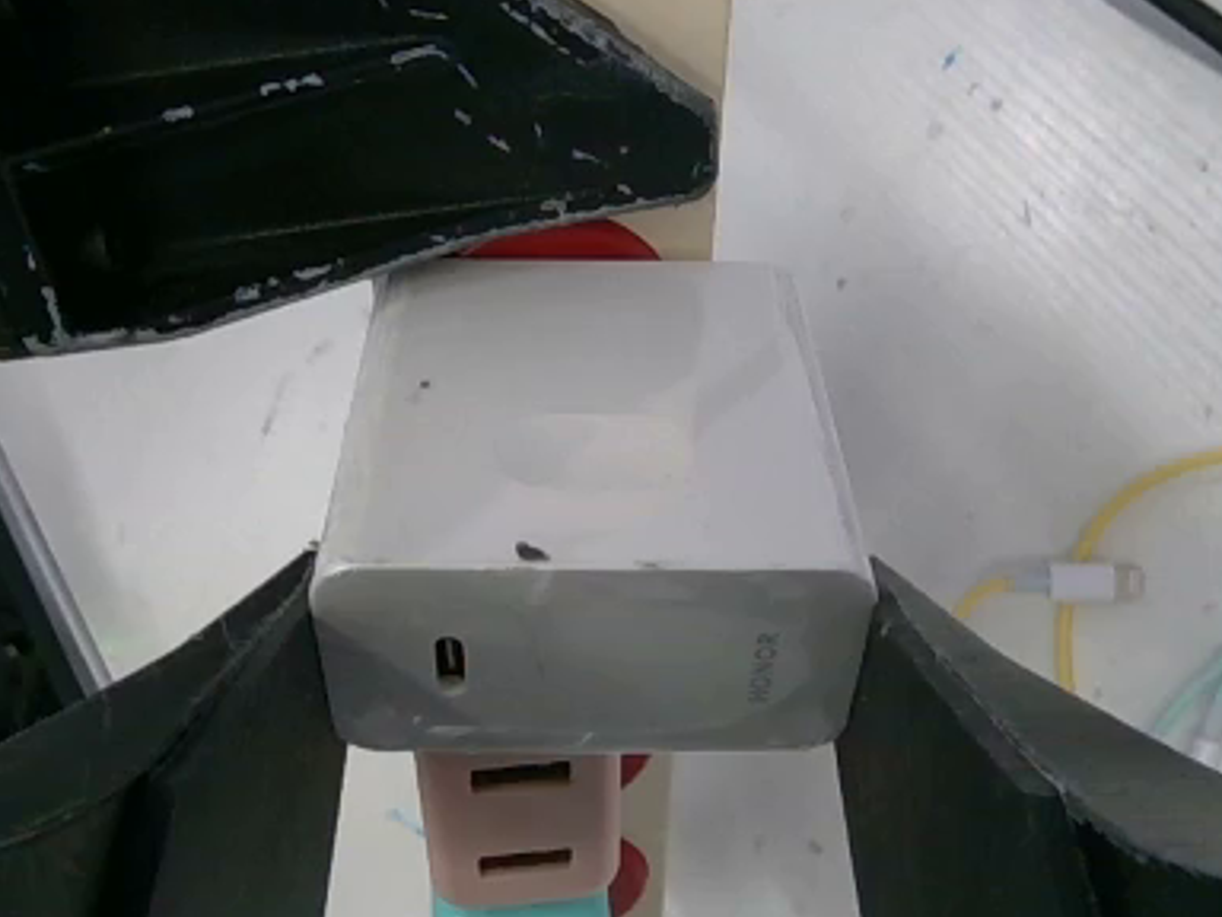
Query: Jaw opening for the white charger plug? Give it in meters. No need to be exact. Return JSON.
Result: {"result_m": 0.05}
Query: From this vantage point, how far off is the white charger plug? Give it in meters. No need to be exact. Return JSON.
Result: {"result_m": 0.12}
